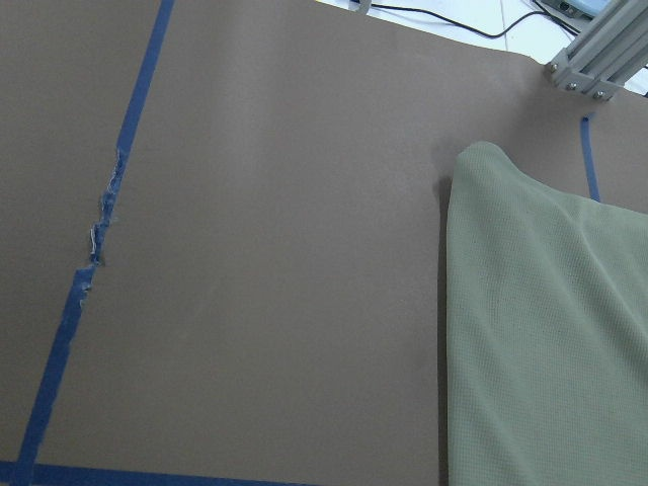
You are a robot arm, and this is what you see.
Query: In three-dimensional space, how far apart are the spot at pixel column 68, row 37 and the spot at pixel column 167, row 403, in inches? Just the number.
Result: 10.9
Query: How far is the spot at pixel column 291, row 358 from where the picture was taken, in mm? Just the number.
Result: 300
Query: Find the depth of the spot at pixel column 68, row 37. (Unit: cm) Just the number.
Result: 34.9
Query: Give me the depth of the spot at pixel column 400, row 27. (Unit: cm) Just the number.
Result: 44.8
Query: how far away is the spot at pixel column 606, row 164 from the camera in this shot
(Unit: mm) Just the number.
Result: 449
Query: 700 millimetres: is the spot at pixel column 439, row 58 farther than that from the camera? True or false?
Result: false
